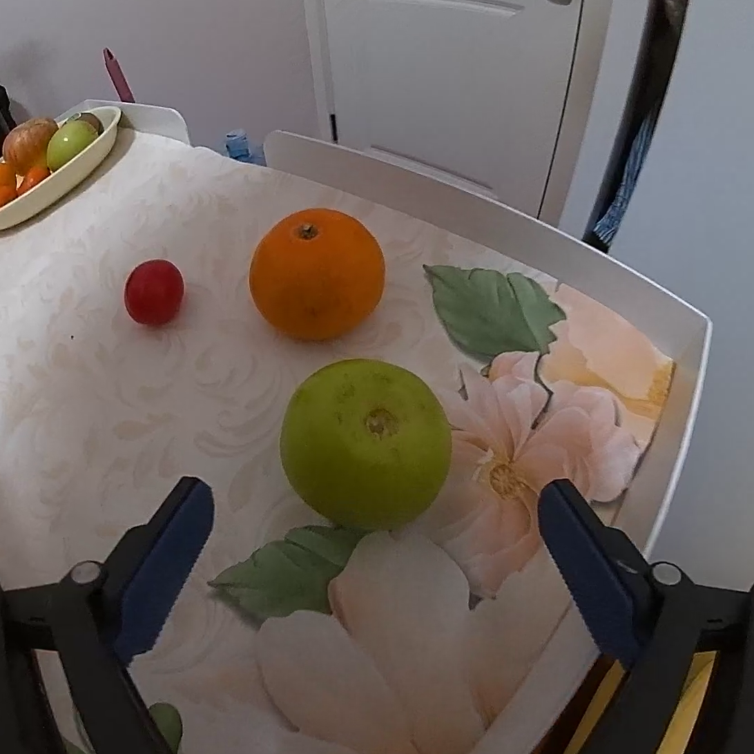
To pick up the green apple at x=365, y=440, how wide is it across?
=> 1.9 in.
Jaw opening for the tangerine at x=320, y=268?
=> 2.2 in.
Which is closer to the camera if you compare the tangerine at x=320, y=268 and the green apple at x=365, y=440?
=> The green apple.
